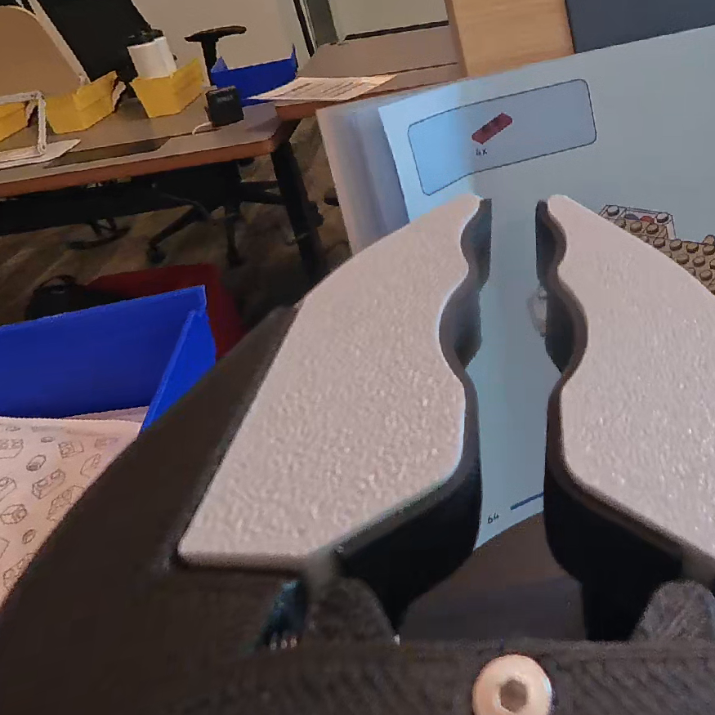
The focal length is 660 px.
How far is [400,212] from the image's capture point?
0.157 m

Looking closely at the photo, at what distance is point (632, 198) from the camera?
16.0 cm

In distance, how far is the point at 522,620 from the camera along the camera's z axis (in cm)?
35.1

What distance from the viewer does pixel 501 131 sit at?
0.156 metres

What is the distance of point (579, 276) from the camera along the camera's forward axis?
0.315ft

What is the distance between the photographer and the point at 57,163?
5.418ft

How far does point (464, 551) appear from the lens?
8.0 centimetres

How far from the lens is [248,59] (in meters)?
4.214
